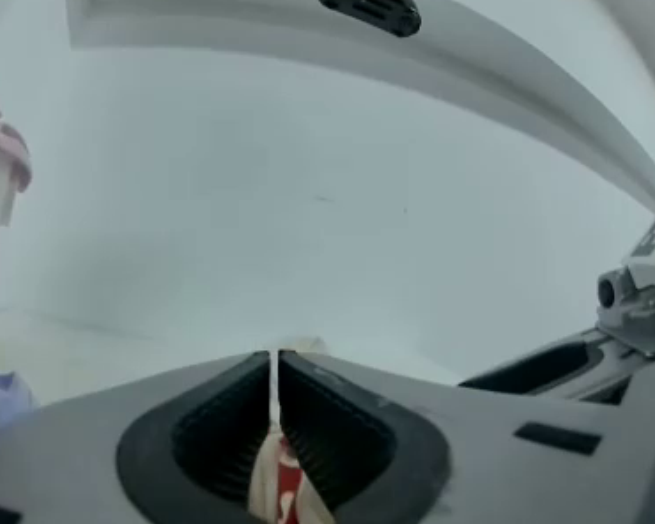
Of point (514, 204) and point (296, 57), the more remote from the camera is point (514, 204).
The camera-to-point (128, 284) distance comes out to 36.1 cm.
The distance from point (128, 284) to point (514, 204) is 87.8 cm.
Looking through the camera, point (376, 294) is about 50.0 cm away.
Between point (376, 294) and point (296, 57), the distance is 48.9 cm.
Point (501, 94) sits 63.7 cm from the camera.
